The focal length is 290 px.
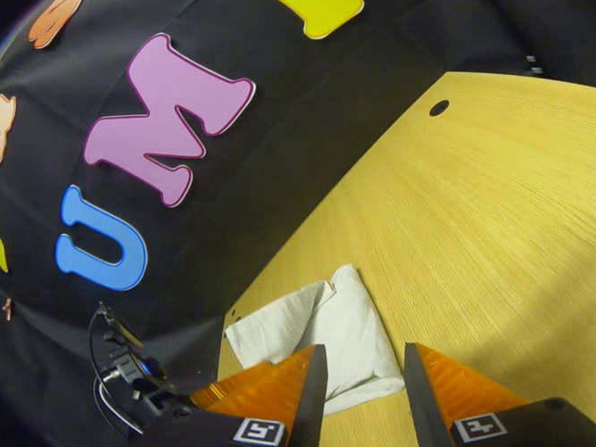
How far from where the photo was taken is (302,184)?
77.7 cm

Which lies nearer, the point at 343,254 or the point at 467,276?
the point at 467,276

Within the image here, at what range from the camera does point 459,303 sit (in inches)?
10.21

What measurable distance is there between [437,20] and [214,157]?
722 millimetres

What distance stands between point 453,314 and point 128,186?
31.14 inches

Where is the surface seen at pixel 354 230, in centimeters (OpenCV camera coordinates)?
(11.3, 1.6, 56.4)

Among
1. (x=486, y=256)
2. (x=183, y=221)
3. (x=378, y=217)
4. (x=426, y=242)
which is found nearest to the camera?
(x=486, y=256)

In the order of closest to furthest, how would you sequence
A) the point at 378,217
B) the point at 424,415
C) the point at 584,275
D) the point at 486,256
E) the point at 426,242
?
1. the point at 424,415
2. the point at 584,275
3. the point at 486,256
4. the point at 426,242
5. the point at 378,217

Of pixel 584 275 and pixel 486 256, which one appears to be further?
pixel 486 256

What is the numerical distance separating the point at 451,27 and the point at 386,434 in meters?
0.961

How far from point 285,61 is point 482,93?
1.484 ft

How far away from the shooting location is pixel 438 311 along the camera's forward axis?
0.281m

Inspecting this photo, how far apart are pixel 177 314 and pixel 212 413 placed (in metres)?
0.989

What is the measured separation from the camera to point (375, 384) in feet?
0.900

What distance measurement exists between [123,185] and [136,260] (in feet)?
0.865

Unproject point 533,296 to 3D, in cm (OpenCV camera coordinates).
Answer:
(20.7, 7.7, 18.4)

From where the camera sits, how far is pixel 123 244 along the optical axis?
748mm

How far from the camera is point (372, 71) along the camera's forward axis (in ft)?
2.049

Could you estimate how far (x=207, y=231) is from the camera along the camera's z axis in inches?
31.45

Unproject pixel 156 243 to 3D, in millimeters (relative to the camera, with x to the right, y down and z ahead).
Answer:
(-426, 63, 777)

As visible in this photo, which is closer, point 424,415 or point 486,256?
point 424,415

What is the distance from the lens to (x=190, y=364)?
0.989 metres

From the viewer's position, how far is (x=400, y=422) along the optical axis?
0.739 ft
